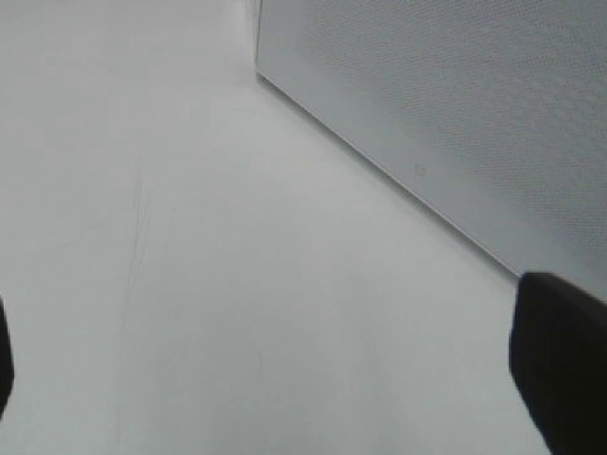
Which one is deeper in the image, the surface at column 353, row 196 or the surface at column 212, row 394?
The surface at column 353, row 196 is the farther one.
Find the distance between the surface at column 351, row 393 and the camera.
Looks like 0.375 meters.
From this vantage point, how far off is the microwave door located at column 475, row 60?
Maybe 0.359 meters.
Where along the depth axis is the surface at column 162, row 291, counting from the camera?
0.400 meters from the camera.
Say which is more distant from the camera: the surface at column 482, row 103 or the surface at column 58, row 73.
The surface at column 58, row 73 is the farther one.
